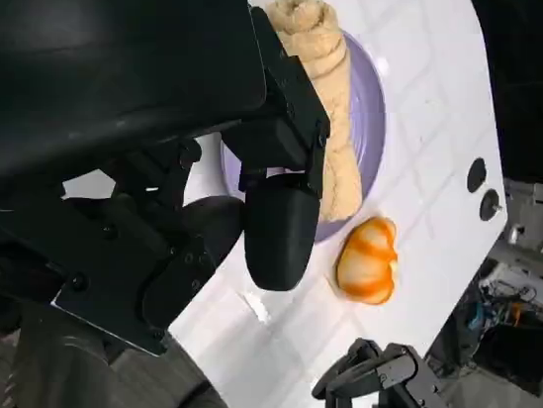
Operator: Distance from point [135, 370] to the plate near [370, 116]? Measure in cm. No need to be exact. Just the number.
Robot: 91
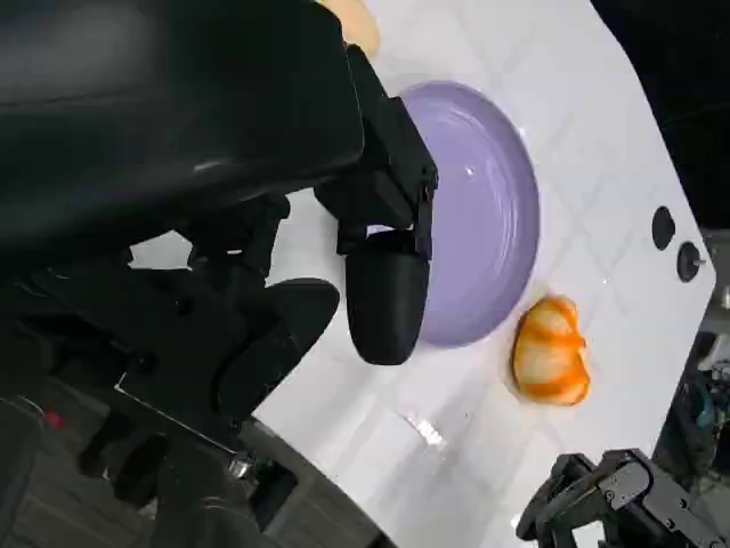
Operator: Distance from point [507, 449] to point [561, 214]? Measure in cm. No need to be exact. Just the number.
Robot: 24
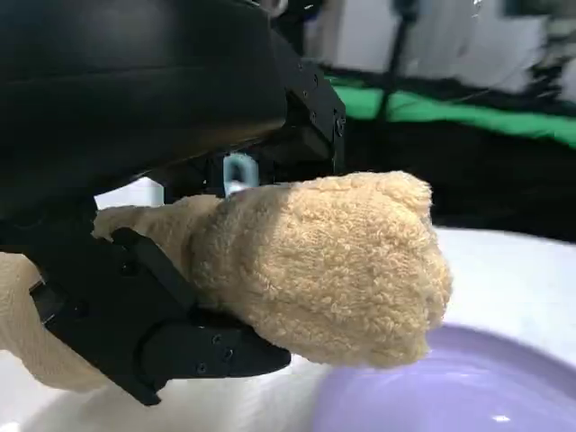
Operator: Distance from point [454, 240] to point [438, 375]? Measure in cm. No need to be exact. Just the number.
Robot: 23
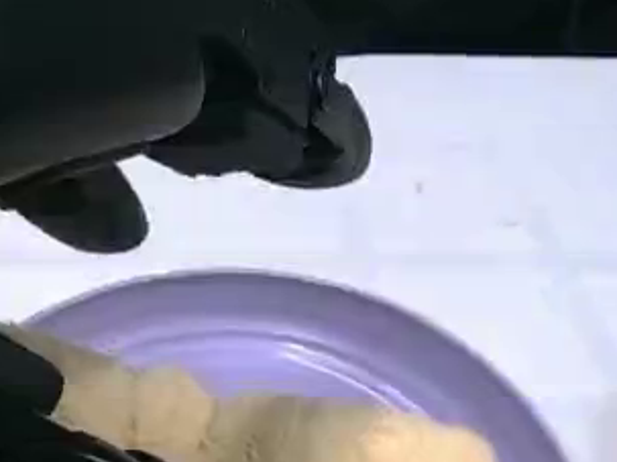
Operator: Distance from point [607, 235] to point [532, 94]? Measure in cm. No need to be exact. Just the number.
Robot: 14
